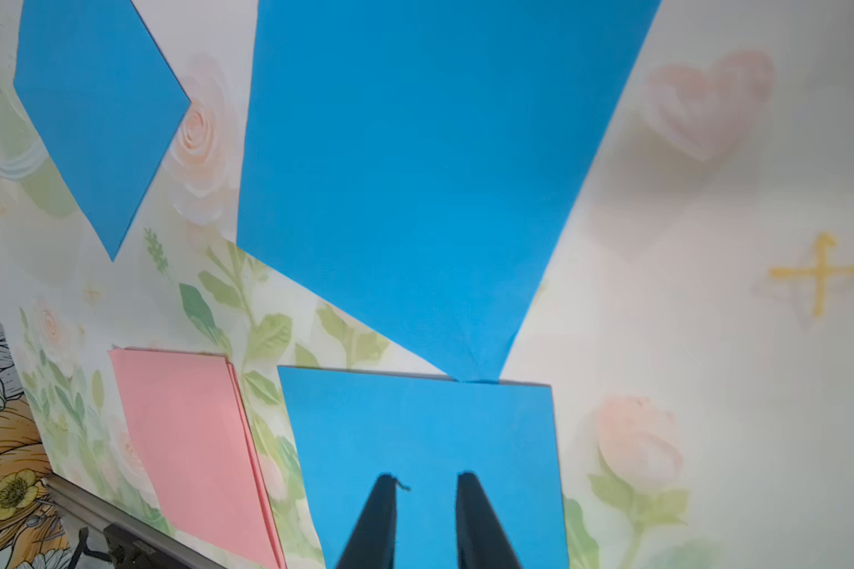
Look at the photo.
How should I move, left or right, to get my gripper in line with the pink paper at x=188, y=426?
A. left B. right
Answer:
A
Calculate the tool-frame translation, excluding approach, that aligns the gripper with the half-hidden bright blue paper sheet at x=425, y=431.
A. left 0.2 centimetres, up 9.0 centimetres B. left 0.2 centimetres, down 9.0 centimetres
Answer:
B
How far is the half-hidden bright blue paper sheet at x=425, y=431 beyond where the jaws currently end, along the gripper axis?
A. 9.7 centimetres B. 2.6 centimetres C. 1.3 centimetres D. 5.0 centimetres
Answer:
A
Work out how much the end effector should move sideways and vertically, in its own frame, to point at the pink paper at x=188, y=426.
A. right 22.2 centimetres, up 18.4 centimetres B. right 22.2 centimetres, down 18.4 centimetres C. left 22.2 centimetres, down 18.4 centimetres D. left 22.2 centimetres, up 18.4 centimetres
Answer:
C
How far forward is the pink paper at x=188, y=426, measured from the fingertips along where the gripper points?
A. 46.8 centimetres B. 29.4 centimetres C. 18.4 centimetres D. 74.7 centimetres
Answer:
C
